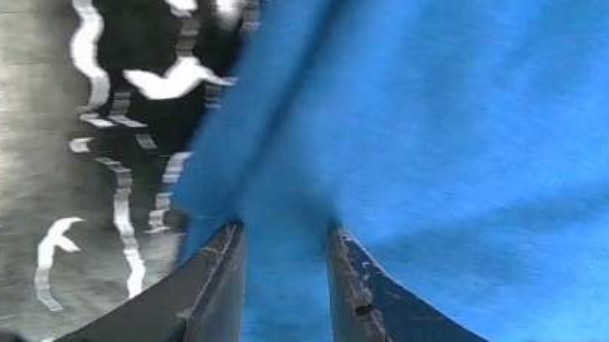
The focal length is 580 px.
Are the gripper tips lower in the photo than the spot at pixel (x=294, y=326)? no
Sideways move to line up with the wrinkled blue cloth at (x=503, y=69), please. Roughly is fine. right 0.05 metres
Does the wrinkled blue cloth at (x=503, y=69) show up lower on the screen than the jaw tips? no
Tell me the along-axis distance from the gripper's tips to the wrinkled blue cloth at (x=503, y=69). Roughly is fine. 0.03 metres
